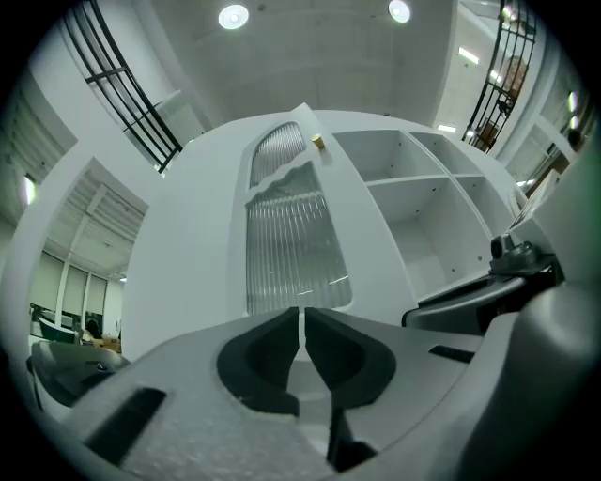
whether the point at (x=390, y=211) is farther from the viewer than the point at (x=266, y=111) no
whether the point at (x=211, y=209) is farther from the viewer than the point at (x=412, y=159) yes
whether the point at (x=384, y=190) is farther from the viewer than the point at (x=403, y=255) no
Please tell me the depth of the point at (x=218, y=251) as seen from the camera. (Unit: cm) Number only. 58.9
